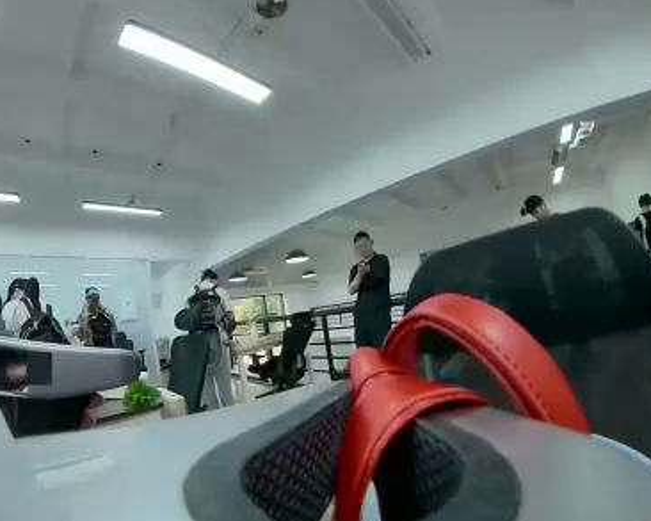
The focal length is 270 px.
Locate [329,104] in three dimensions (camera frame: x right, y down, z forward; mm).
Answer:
(21, -2035, 3194)

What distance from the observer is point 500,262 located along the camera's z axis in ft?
1.07

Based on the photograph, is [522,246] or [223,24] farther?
[223,24]

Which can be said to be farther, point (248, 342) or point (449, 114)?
point (248, 342)

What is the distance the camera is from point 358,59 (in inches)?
100.38

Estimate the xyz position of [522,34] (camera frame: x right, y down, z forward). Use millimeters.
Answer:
(1757, -2103, 1615)

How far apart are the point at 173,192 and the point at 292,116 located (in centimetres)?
329.7

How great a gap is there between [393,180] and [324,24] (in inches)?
67.61

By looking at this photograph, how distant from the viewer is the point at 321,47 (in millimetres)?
2351

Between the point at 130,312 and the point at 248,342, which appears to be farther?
the point at 130,312

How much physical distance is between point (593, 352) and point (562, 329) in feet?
0.17

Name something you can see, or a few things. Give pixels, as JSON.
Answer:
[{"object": "red strap", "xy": [417, 397]}]

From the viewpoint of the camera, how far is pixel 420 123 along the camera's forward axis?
93.90 inches

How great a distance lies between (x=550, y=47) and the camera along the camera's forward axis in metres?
1.47

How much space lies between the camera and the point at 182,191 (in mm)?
5254

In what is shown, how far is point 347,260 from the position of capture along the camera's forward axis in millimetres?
5421

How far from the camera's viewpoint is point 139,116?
2980 millimetres

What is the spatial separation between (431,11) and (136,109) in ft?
11.69
